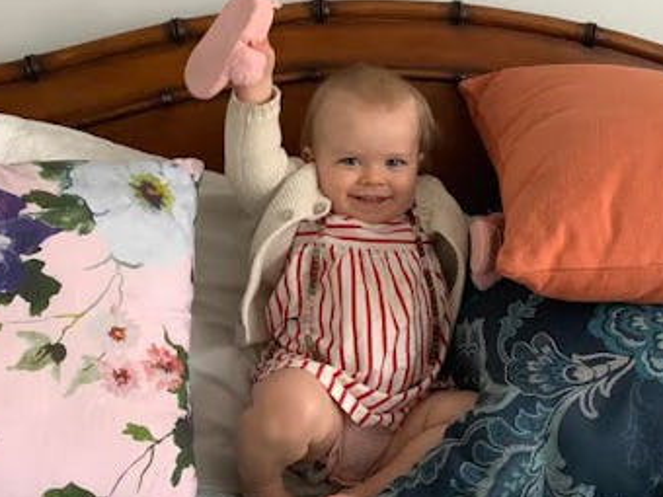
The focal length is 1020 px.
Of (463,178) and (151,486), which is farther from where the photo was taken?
(463,178)

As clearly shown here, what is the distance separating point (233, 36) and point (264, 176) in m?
0.19

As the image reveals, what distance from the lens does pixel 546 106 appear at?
128 cm

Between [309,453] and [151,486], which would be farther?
[309,453]

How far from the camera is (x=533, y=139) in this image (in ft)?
4.00

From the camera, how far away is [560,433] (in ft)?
3.29

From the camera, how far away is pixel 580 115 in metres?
1.21

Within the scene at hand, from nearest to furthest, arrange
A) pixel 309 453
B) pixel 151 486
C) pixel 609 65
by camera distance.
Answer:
pixel 151 486
pixel 309 453
pixel 609 65

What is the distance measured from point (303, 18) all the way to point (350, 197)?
361mm

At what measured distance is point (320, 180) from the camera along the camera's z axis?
1.33m

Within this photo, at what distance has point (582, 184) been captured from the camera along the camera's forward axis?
111 centimetres

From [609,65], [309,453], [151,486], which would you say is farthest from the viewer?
[609,65]

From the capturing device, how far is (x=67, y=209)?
110cm

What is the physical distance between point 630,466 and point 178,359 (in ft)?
1.55

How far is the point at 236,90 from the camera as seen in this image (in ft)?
4.26

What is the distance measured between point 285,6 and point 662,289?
749 millimetres

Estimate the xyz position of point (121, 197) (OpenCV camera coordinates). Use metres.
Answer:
(-0.23, -0.06, 1.13)

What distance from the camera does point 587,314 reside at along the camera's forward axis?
1096 millimetres

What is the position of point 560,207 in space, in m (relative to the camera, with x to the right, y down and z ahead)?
(0.25, -0.04, 1.09)

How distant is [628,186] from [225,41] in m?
0.52

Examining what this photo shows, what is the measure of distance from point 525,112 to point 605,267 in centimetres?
32

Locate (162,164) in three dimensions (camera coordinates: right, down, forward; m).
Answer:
(-0.20, -0.10, 1.19)

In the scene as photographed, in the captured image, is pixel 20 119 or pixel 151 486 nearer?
pixel 151 486
